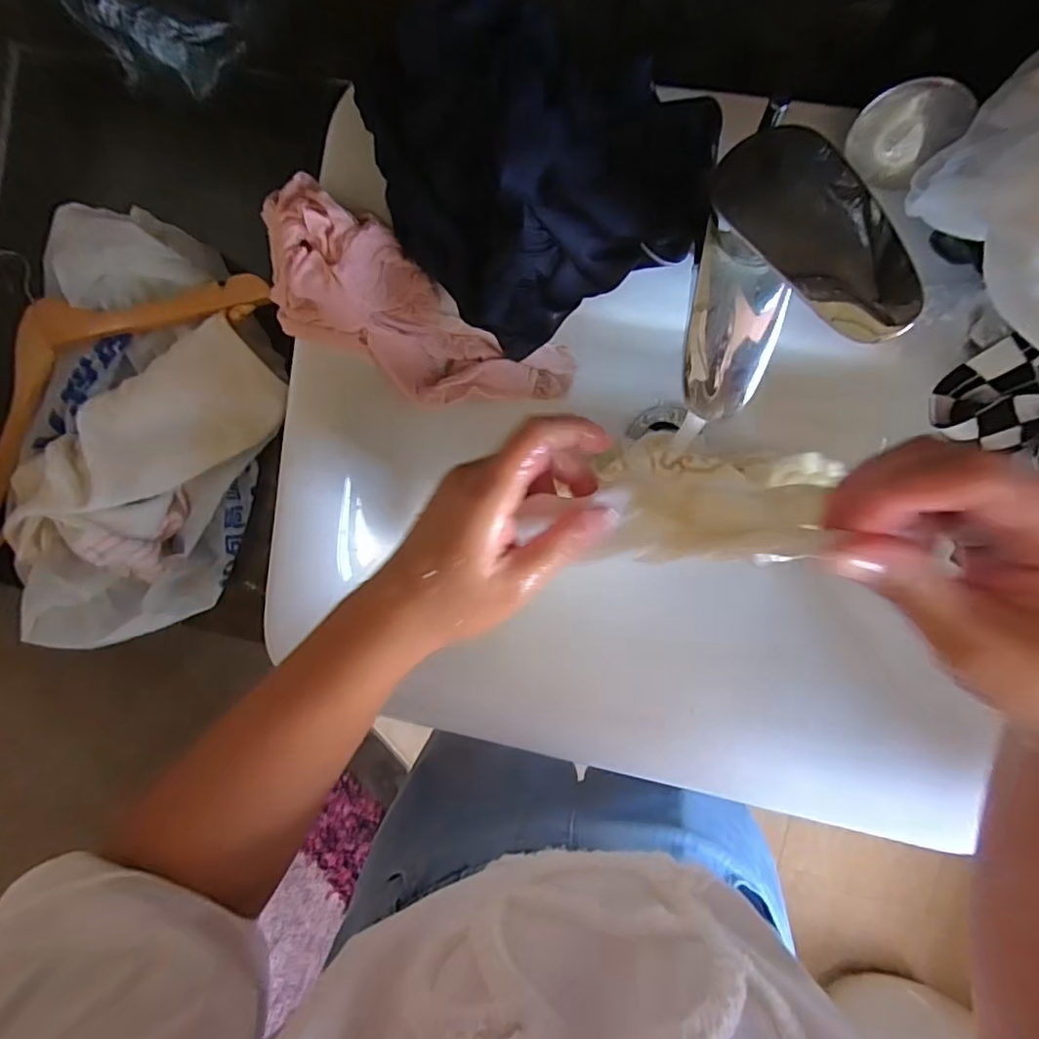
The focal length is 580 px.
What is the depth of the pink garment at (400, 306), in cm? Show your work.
Endpoints: (266, 198), (562, 397)
True size ≈ 26.1 cm
Size in pixels = √((562 - 266)² + (397 - 198)²) = 357 px
Distance from the camera = focal length · true size / size in pixels = 580 · 26.1 / 357 = 42.4 cm
